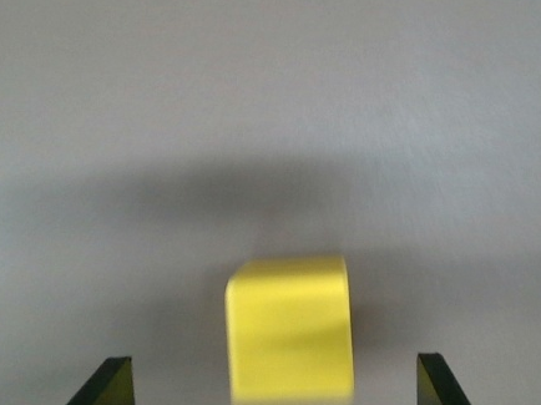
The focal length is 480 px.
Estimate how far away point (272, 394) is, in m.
0.196
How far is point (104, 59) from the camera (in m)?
0.239
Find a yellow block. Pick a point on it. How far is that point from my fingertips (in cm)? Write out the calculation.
Where the fingertips would meet: pixel (275, 363), depth ≈ 16.4 cm
Yellow block: pixel (289, 329), depth ≈ 19.5 cm
Ahead = object depth - fingertip depth = 19.5 - 16.4 = 3.1 cm
Right of the fingertips ≈ 0.4 cm
Down from the fingertips ≈ -0.2 cm
Total distance = √(ahead² + right² + down²) = √(3.1² + 0.4² + (-0.2)²) = 3.1 cm
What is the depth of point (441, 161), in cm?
23.5
